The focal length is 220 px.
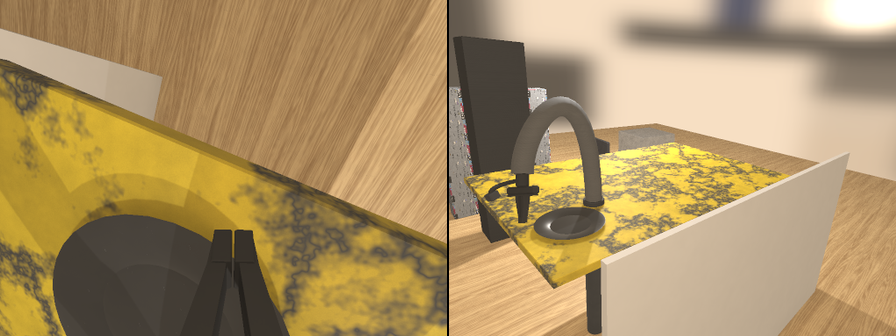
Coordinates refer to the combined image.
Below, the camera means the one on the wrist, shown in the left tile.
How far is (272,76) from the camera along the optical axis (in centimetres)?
77.2

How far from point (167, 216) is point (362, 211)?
0.498 ft

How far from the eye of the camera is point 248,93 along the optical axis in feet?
2.656

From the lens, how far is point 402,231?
0.463 feet

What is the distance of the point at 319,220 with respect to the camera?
0.481ft

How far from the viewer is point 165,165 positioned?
0.177m

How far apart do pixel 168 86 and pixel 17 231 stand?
755 mm

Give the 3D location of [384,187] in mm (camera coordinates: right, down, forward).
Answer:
(554, 68, 726)

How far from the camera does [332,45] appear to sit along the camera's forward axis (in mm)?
696

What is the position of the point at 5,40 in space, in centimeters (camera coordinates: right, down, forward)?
(-40.0, -23.4, 44.8)

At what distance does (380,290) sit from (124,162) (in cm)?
21.5

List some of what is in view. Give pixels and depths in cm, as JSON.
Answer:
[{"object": "plate", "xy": [142, 301], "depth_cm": 21.4}]

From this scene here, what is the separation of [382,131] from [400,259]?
713mm

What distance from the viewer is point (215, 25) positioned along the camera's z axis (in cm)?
79.9

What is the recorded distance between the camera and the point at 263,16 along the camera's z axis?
743 millimetres

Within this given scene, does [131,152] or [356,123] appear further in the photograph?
[356,123]
